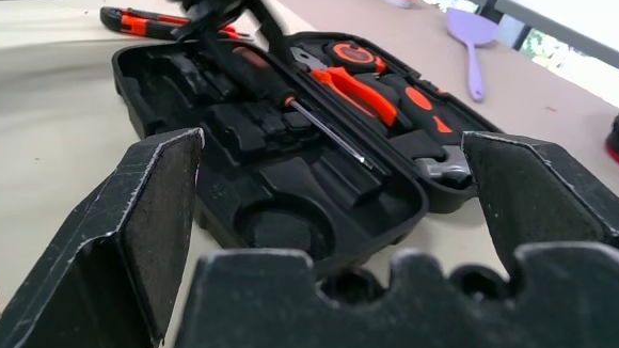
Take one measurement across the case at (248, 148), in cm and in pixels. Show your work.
Real span ≈ 23.1 cm
Edge pixels: (115, 75), (406, 234)
Span in pixels = sqrt((406 - 115)^2 + (234 - 75)^2) = 332 px
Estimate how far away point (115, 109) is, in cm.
32.2
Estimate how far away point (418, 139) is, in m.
0.35
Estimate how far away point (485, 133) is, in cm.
9.4
